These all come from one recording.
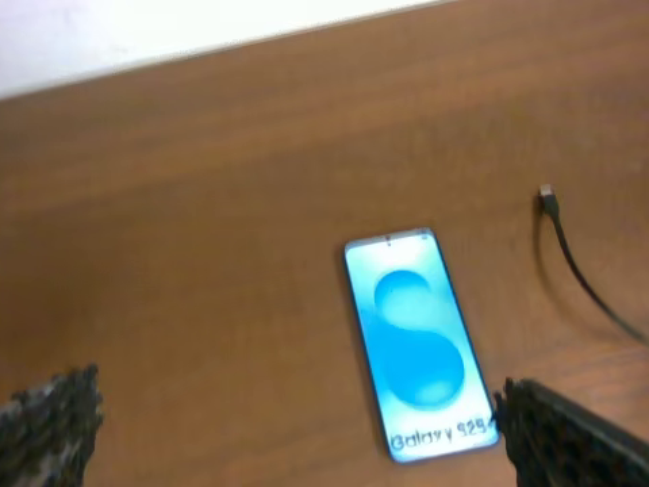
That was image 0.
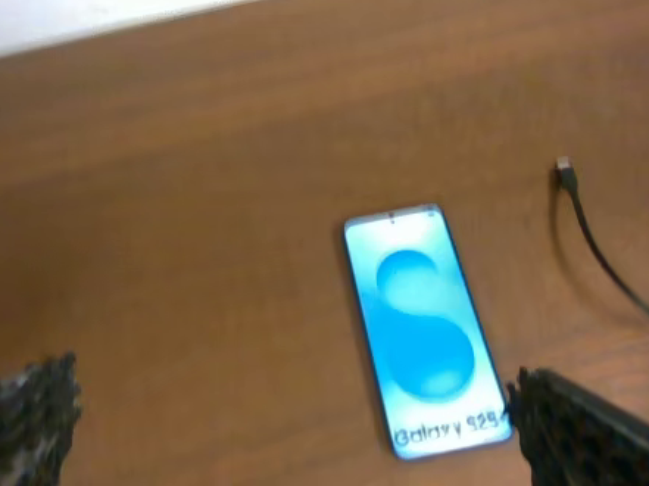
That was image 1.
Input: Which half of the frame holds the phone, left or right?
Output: right
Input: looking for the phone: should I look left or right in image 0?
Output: right
